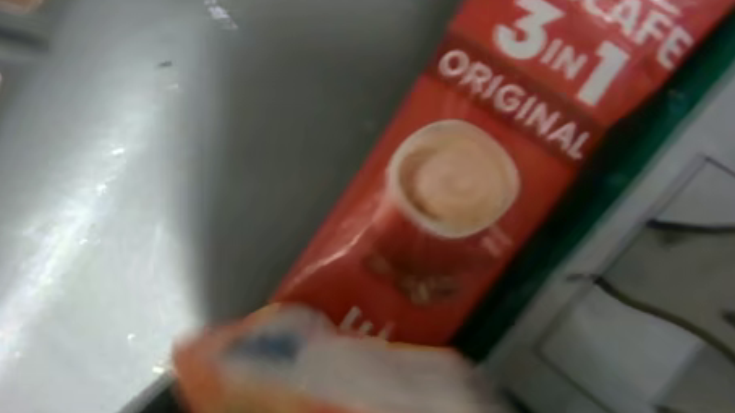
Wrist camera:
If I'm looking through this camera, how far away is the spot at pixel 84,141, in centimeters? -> 9.6 centimeters
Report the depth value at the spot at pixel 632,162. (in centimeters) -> 8.2 centimeters
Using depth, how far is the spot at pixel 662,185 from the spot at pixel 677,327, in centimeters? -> 2.2 centimeters
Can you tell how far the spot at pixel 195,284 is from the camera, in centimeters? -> 10.1 centimeters
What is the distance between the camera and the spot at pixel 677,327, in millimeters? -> 85 millimeters
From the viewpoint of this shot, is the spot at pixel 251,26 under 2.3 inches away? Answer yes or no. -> no
